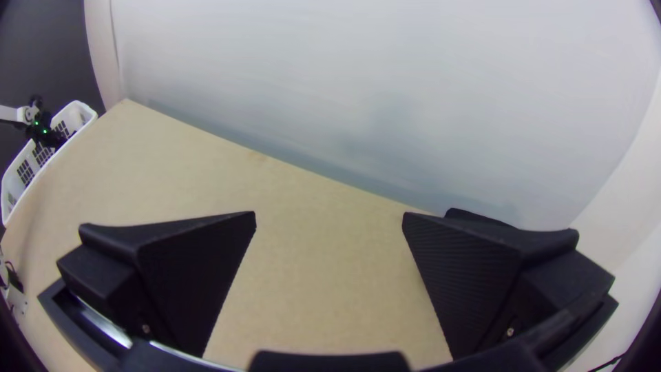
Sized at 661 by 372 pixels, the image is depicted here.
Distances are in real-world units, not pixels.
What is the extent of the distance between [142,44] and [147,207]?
0.632 meters

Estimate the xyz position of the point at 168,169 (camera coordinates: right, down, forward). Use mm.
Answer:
(-331, 24, 399)

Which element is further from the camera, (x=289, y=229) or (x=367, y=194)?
(x=367, y=194)

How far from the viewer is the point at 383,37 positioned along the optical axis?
0.378 metres

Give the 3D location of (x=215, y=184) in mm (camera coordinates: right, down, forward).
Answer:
(-214, 50, 398)

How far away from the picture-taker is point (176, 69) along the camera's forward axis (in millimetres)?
575

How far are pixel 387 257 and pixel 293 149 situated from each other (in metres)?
0.373

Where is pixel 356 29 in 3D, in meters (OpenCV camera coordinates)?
(0.046, -0.233, 0.386)

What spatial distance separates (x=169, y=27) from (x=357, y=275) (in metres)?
0.775

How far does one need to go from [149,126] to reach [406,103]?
0.625 metres

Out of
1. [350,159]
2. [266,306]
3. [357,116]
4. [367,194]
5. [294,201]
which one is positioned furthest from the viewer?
[350,159]

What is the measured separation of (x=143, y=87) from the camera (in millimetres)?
687

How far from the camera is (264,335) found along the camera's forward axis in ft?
0.767

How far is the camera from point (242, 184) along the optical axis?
0.412 meters

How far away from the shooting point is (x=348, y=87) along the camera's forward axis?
46.2cm

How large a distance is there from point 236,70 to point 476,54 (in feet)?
1.723

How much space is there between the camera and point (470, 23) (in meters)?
0.305

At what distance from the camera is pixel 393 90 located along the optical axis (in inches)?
17.12

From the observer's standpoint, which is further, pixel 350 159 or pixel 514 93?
pixel 350 159

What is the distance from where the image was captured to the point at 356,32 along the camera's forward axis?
389 millimetres

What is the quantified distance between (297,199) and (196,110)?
490 millimetres

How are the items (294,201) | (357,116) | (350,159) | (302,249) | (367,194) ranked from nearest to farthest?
(302,249) → (294,201) → (367,194) → (357,116) → (350,159)

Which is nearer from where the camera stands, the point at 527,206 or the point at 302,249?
the point at 302,249
